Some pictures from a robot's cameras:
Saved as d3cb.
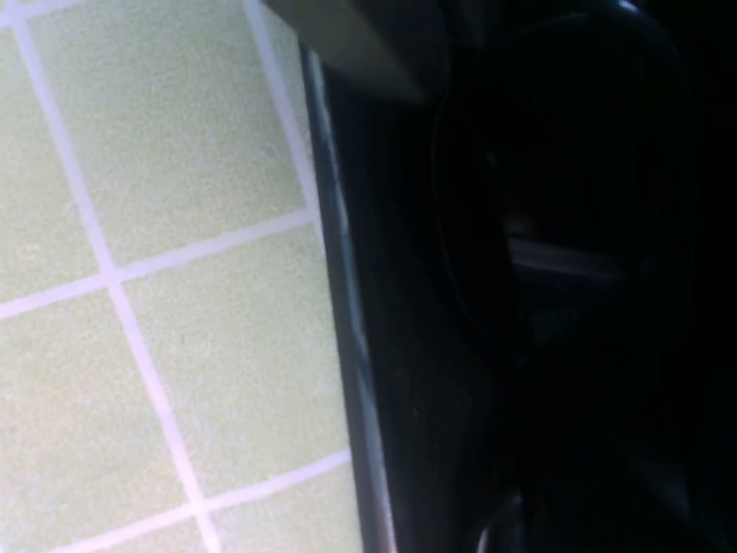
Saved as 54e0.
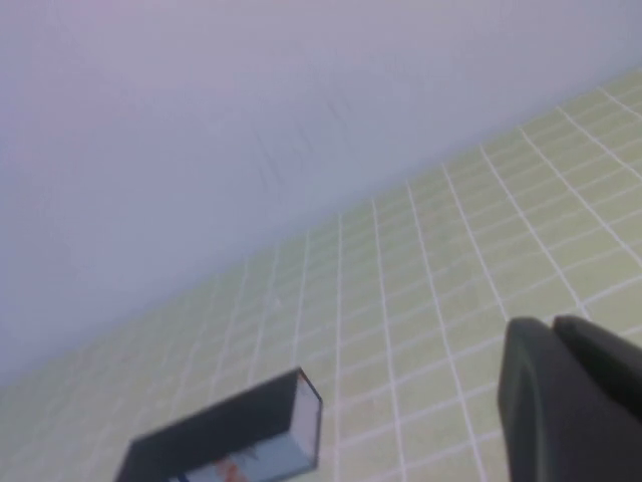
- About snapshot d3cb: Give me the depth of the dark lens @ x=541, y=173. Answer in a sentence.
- The dark lens @ x=541, y=173 appears at a camera distance of 0.116 metres.
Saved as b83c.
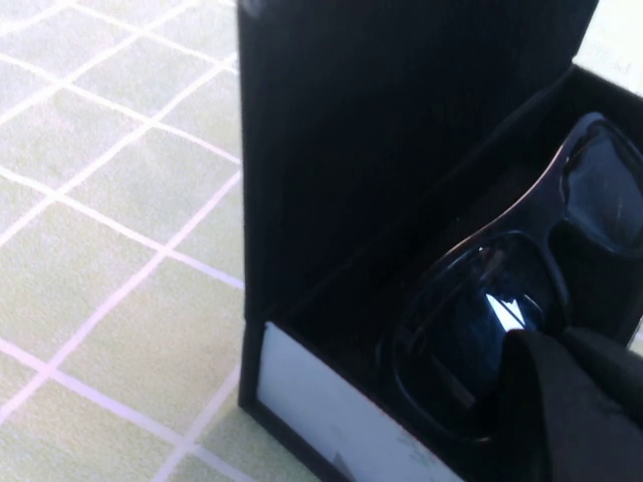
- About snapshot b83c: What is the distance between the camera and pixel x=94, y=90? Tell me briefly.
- The camera sees pixel x=94, y=90 at a depth of 0.228 metres.
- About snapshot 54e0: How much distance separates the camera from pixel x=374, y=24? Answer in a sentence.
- The estimated depth of pixel x=374, y=24 from the camera is 0.682 metres.
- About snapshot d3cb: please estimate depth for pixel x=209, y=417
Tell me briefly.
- From the lens, pixel x=209, y=417 is about 0.133 metres away.
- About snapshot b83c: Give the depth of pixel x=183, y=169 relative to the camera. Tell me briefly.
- The camera depth at pixel x=183, y=169 is 0.207 metres.
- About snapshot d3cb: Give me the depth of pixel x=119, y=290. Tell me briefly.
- Pixel x=119, y=290 lies at roughly 0.129 metres from the camera.
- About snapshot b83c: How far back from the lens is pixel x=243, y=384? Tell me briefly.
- The depth of pixel x=243, y=384 is 0.143 metres.
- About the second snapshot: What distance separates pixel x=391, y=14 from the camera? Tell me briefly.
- Pixel x=391, y=14 is at a depth of 0.677 metres.
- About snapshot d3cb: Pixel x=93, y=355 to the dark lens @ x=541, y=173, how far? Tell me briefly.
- From pixel x=93, y=355 to the dark lens @ x=541, y=173 it is 0.087 metres.
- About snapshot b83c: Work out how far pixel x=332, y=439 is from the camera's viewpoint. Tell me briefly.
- The camera sees pixel x=332, y=439 at a depth of 0.130 metres.
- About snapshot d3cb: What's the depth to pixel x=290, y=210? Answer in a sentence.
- From where the picture was taken, pixel x=290, y=210 is about 0.129 metres away.
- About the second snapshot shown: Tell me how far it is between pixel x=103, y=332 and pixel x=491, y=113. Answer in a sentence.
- Measured point to point, pixel x=103, y=332 and pixel x=491, y=113 are 0.587 metres apart.
